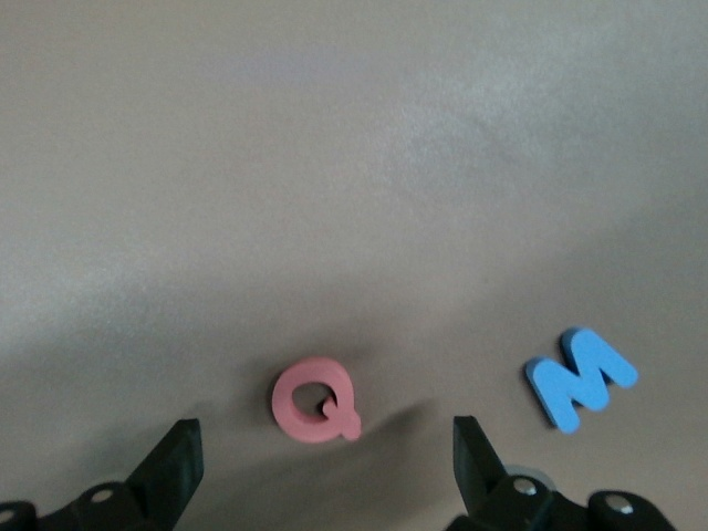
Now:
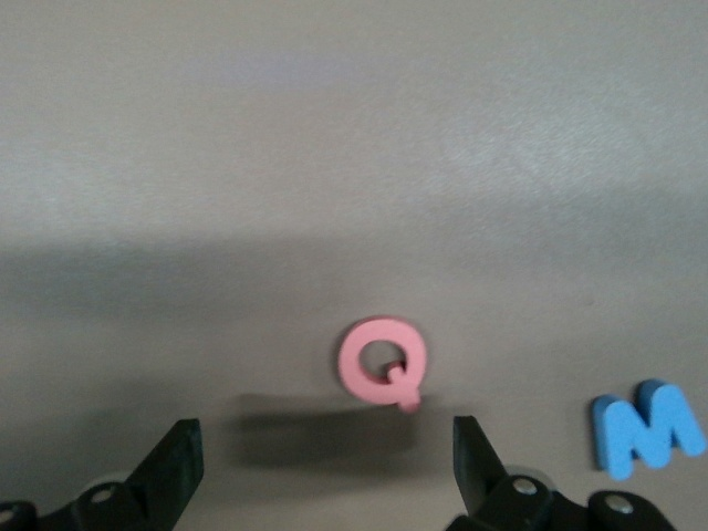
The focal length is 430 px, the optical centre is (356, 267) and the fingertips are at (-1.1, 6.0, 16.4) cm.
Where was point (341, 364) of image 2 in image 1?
[276, 417]
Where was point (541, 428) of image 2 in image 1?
[486, 409]
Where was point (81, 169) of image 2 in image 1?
out of view
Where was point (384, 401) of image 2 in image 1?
[328, 436]
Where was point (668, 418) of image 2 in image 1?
[593, 360]
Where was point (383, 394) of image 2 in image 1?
[325, 430]
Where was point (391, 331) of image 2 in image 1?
[310, 372]
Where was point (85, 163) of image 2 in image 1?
out of view
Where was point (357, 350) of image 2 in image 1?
[287, 399]
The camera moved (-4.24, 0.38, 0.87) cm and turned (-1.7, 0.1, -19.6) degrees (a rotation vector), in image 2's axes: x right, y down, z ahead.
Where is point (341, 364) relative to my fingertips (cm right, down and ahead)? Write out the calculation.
In image 1: (276, 417)
Lens distortion: small
With the camera's turn undone = (276, 417) rotated by (1.7, -0.1, 19.6) degrees = (233, 368)
Shift in x = 233 − 341 = -108 px
Pixels from centre = 233 − 356 = -123 px
Depth = (focal length × move right − pixels from centre × move ahead) / shift = (430 × (-4.24) − (-123) × 0.87) / (-108) = (-1823.2 − (-107.01)) / (-108) = -1716.19 / (-108) = 15.9 cm
Right of the camera = (x − centre x) × depth / focal length = (341 − 356) × 15.9 / 430 = -0.6 cm
Down from the camera = (y − centre y) × depth / focal length = (364 − 267) × 15.9 / 430 = 3.6 cm
Offset = (right, down, depth) − fingertips = (-0.6, 3.6, 15.9) − (-1.1, 6.0, 16.4) = (0.5, -2.4, -0.5) cm
Is that point where the fingertips would close? no
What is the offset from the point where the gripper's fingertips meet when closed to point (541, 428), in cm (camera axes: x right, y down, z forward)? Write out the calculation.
In image 1: (486, 409)
Lens distortion: small
With the camera's turn undone = (486, 409) rotated by (1.7, -0.1, 19.6) degrees = (431, 430)
Shift in x = 431 − 541 = -110 px
Pixels from centre = 431 − 356 = 75 px
Depth = (focal length × move right − pixels from centre × move ahead) / shift = (430 × (-4.24) − 75 × 0.87) / (-110) = (-1823.2 − 65.25) / (-110) = -1888.45 / (-110) = 17.2 cm
Right of the camera = (x − centre x) × depth / focal length = (541 − 356) × 17.2 / 430 = 7.4 cm
Down from the camera = (y − centre y) × depth / focal length = (428 − 267) × 17.2 / 430 = 6.4 cm
Offset = (right, down, depth) − fingertips = (7.4, 6.4, 17.2) − (-1.1, 6.0, 16.4) = (8.5, 0.4, 0.8) cm
Is that point where the fingertips would close? no
